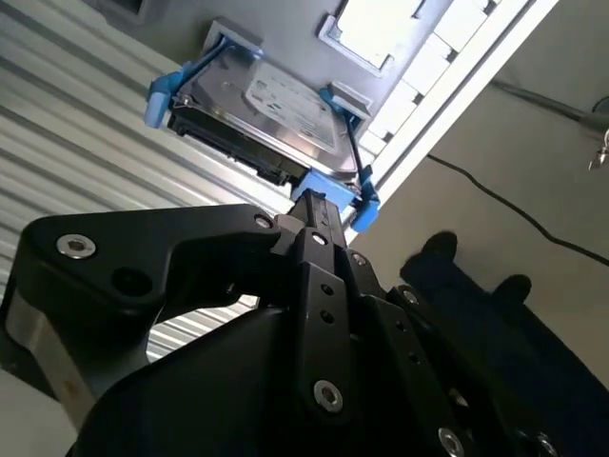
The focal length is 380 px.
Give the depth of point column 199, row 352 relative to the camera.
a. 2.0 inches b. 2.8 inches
b. 2.8 inches

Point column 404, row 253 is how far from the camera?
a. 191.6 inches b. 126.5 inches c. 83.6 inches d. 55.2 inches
d. 55.2 inches

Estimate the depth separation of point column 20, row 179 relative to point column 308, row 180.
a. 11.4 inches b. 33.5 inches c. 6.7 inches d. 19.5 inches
c. 6.7 inches

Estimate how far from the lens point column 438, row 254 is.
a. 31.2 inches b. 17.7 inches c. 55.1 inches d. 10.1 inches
c. 55.1 inches

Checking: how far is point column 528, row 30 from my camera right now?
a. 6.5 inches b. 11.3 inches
b. 11.3 inches

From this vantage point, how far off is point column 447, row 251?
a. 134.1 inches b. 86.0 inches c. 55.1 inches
c. 55.1 inches

